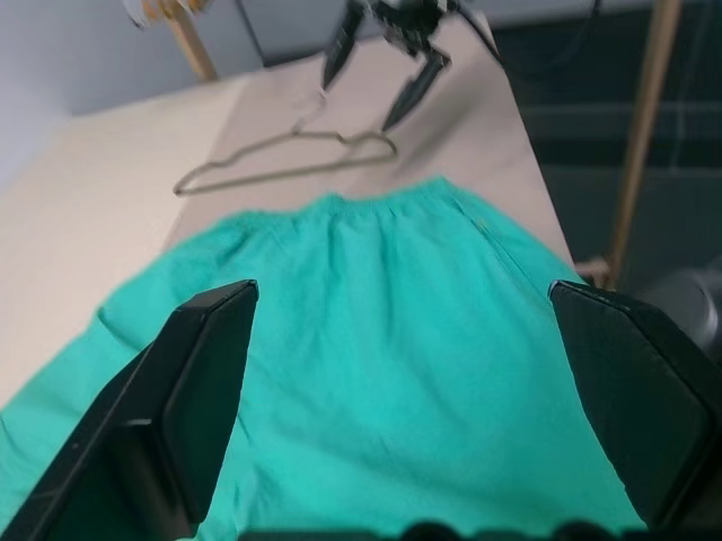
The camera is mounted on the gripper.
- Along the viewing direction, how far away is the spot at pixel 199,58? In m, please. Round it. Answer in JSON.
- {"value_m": 0.77}
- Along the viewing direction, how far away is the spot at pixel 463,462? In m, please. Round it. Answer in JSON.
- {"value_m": 0.23}
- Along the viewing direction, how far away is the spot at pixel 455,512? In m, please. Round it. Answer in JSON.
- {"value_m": 0.21}
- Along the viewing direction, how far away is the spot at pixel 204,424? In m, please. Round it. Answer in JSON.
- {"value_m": 0.07}
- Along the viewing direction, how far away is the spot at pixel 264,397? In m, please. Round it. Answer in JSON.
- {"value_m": 0.29}
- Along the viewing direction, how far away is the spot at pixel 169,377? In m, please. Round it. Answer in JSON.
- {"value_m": 0.06}
